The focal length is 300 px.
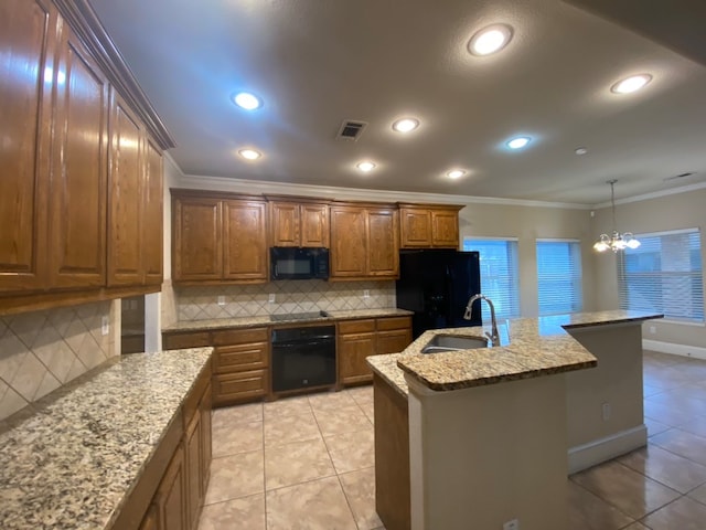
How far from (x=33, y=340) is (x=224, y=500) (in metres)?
1.41

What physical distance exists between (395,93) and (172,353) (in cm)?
236

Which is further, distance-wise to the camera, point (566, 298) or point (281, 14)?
point (566, 298)

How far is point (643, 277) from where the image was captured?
5.09 meters

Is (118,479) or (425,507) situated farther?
(425,507)

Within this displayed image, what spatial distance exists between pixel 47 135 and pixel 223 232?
2479 mm

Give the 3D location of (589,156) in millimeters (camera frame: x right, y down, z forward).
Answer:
(2565, -1178, 3203)

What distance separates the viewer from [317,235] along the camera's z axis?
3734 mm

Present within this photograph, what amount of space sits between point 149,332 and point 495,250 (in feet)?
16.5

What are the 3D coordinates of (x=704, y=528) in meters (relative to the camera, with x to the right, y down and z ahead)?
(1.91, 1.43, 1.60)

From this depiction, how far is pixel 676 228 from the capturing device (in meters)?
4.66

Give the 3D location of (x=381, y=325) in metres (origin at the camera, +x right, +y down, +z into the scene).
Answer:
(0.36, 0.76, 3.74)

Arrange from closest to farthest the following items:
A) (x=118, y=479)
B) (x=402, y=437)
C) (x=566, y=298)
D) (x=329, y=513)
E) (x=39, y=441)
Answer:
(x=118, y=479) < (x=39, y=441) < (x=402, y=437) < (x=329, y=513) < (x=566, y=298)

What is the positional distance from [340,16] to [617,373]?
295 cm

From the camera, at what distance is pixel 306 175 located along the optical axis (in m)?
3.61

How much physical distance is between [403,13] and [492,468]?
79.7 inches

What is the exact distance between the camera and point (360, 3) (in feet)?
4.37

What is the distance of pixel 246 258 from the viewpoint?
11.4ft

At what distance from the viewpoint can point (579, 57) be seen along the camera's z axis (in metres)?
1.70

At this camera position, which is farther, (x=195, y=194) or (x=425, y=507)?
(x=195, y=194)

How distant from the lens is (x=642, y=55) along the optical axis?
5.54 feet

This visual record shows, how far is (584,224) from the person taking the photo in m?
5.68

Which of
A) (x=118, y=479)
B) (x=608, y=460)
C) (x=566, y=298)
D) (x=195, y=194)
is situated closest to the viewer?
(x=118, y=479)
